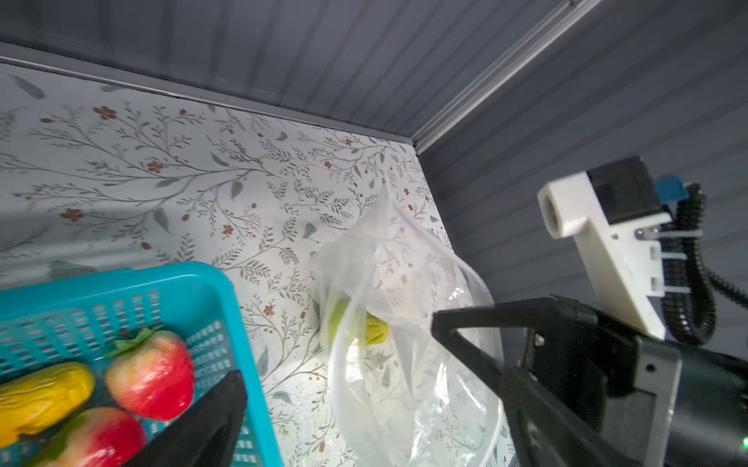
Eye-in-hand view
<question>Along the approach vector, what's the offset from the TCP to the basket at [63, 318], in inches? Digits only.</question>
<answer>3.1</answer>
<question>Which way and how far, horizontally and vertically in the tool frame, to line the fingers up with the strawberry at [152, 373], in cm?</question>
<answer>18.5 left and 11.0 down</answer>
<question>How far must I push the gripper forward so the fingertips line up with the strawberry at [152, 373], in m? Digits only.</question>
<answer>0.089</answer>
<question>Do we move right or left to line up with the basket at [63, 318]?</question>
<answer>left</answer>
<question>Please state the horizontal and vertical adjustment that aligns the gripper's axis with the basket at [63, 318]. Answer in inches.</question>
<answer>8.4 left and 1.7 down</answer>
